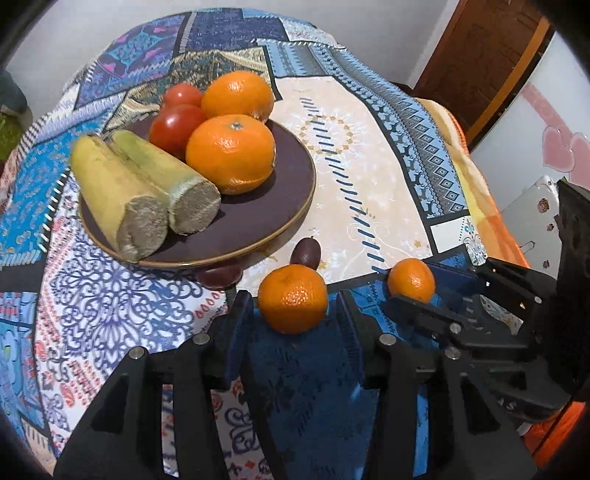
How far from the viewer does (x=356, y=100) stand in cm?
23.0

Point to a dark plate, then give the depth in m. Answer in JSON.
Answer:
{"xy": [288, 192], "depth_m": 0.161}

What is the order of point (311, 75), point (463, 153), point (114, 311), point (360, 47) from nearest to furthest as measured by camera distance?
point (114, 311)
point (463, 153)
point (311, 75)
point (360, 47)

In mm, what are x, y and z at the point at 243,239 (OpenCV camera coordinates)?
(-29, 0, 124)

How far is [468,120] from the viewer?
1224 millimetres

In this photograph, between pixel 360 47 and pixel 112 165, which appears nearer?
pixel 112 165

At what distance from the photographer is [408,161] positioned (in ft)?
0.652

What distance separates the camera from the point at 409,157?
0.656 ft

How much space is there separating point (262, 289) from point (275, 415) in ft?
0.231

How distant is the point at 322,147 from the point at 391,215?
3.59 inches

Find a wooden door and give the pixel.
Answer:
[479, 44]

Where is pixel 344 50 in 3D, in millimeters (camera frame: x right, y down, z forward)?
(98, -383, 337)

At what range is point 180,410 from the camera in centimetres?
4.2

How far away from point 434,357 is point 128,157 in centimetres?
19.3

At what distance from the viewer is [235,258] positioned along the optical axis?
0.125 metres

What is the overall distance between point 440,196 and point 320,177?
4.97 inches

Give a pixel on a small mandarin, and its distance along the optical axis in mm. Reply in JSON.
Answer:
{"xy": [292, 298], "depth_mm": 104}

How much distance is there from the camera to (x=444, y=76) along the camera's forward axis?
1237 millimetres

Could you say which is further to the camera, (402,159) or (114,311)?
(402,159)

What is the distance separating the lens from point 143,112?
0.640 feet
